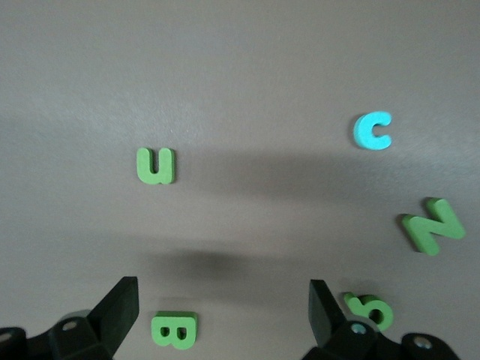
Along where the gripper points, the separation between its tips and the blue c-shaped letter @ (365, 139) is 0.033 m.
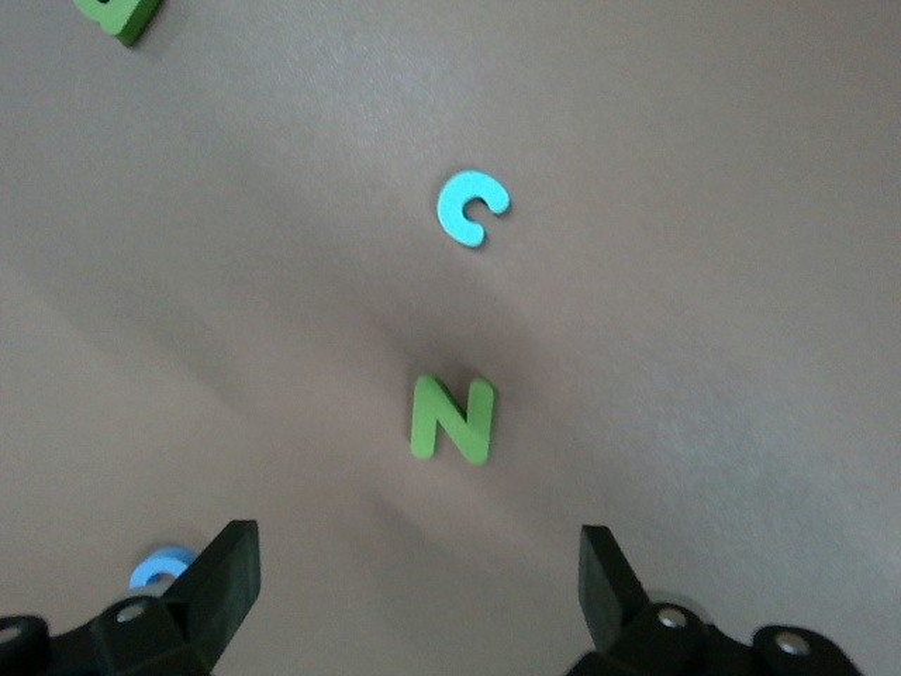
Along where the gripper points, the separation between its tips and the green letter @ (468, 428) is 0.042 m.
